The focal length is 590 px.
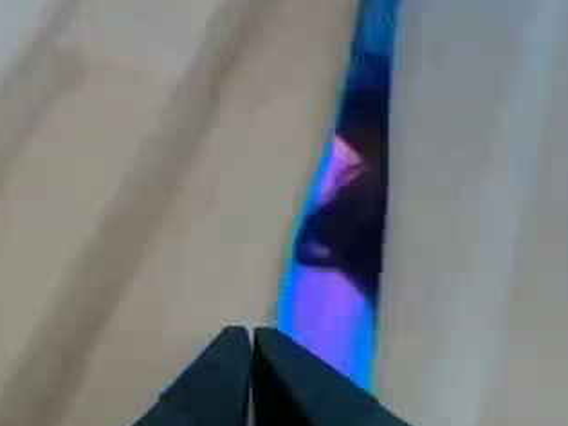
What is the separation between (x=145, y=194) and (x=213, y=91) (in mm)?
35

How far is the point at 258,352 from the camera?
0.092 m

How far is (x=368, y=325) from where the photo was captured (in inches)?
4.93

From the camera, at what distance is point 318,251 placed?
0.433 feet

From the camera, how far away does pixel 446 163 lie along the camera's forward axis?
148 millimetres

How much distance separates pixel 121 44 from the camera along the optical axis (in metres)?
0.162

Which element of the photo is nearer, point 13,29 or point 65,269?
point 65,269

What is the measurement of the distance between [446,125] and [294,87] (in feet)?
0.128

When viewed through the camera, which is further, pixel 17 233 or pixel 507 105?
pixel 507 105

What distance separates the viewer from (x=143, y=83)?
0.155 m

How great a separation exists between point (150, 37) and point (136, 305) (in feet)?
0.263

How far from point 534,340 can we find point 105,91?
0.388ft

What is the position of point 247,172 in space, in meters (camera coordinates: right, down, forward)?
(-0.009, -0.010, 0.144)

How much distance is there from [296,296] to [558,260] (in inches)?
2.29

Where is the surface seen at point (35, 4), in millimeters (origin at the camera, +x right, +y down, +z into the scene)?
(-74, -62, 169)

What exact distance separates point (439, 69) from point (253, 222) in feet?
0.218

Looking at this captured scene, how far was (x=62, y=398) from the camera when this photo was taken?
11.4 centimetres

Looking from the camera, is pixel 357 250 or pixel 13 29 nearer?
pixel 357 250

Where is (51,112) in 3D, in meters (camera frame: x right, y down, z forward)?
(-0.061, -0.027, 0.149)

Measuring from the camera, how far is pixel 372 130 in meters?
0.148

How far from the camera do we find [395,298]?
131 mm
